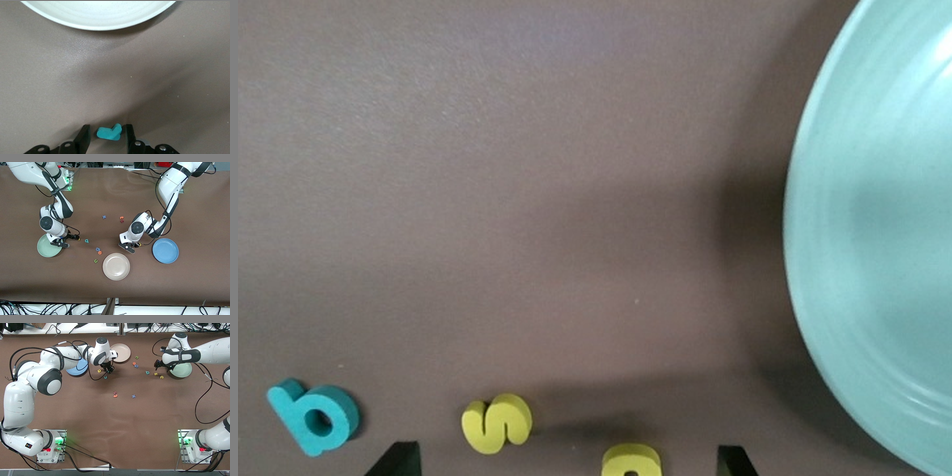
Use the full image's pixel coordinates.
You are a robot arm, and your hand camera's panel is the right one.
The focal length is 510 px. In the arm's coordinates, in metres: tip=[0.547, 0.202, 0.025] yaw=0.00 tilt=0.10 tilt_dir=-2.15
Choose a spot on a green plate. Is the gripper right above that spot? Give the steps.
Green plate: pixel (917, 257)
Spot straight below the gripper: (582, 411)
Gap right in the picture ≈ 0.116 m
Gap up in the picture ≈ 0.060 m
Picture right, in the arm's axes = (cos(yaw), sin(yaw)) = (cos(0.00), sin(0.00)) = (1.000, 0.000)
Picture up, in the arm's axes = (-sin(yaw), cos(yaw)) = (0.000, 1.000)
Move = gap right × picture right + gap up × picture up = 0.116 × (1.000, 0.000) + 0.060 × (0.000, 1.000) = (0.116, 0.060) m
Target = tip + move = (0.547, 0.202) + (0.116, 0.060) = (0.663, 0.262) m
Distance to move = √(0.116² + 0.060²) = 0.131 m
Lined up (within 0.02 m)? 0.131 ≥ 0.02, so no
